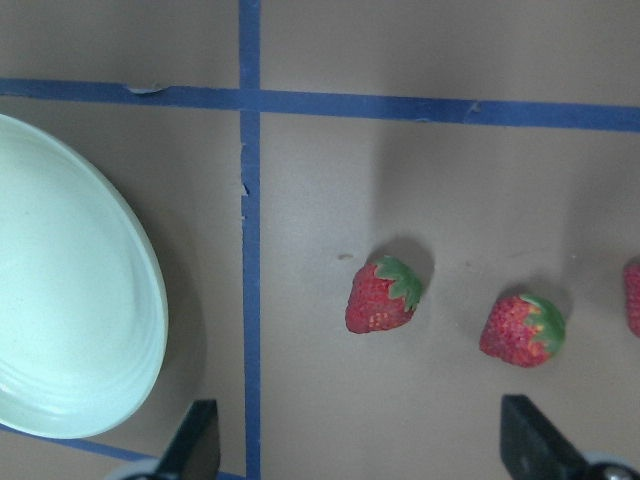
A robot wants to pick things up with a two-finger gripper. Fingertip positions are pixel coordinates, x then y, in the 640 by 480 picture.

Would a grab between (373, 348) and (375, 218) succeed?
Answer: Yes

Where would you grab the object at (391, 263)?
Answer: [[331, 273], [441, 300]]

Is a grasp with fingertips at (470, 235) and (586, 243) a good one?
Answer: No

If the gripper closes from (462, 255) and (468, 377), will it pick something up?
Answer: No

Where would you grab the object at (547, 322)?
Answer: [[450, 337], [583, 302]]

